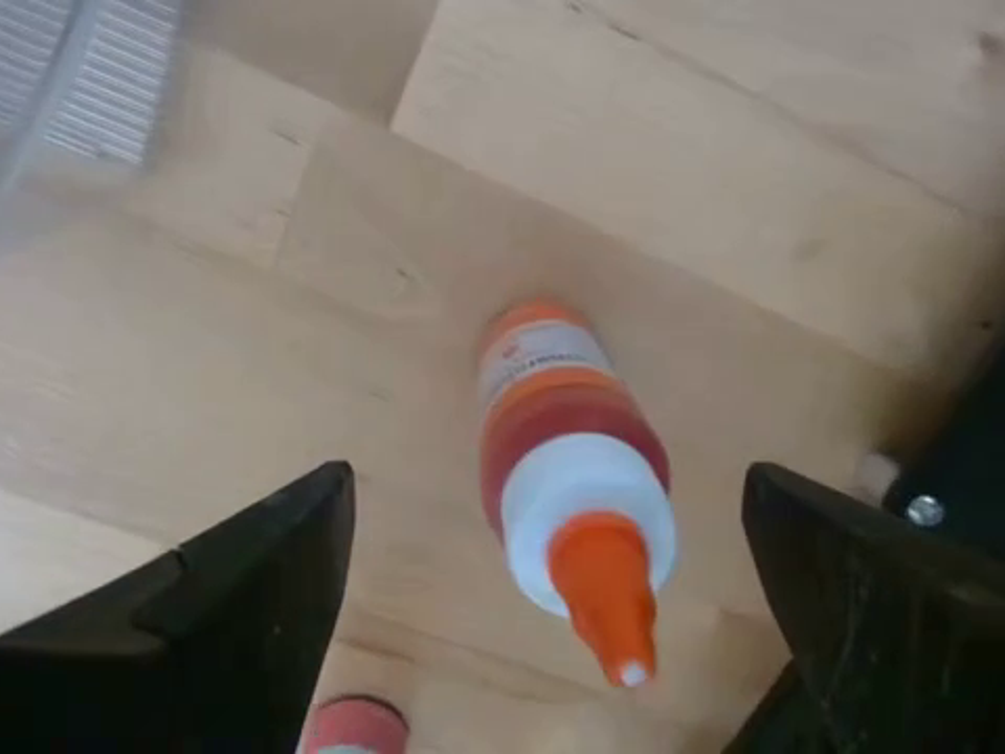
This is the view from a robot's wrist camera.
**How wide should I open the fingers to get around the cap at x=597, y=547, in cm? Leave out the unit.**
1.1

